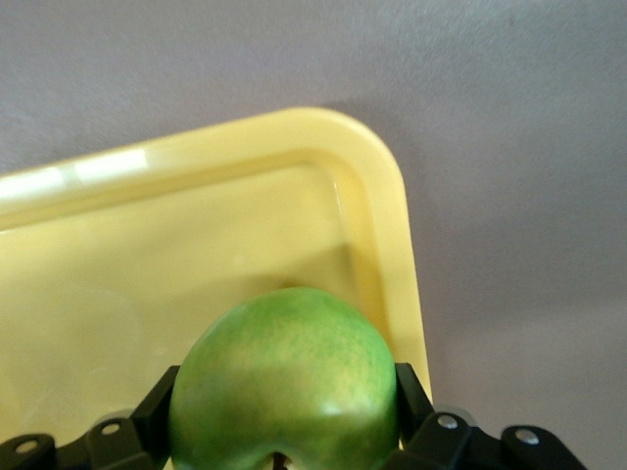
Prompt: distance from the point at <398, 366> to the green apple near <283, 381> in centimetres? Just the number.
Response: 5.3

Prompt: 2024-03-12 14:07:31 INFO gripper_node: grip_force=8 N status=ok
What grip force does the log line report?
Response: 8 N

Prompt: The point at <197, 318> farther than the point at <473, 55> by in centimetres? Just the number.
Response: 3.6

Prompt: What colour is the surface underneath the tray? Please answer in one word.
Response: Gray

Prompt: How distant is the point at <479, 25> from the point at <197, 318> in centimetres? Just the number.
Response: 17.8

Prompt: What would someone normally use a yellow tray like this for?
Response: It is normally used for carrying or holding food and other small items.

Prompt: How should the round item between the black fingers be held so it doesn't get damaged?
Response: Grip it gently but firmly around its sides so it doesn't bruise or slip.

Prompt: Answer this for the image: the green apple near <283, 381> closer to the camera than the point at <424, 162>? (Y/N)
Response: Y

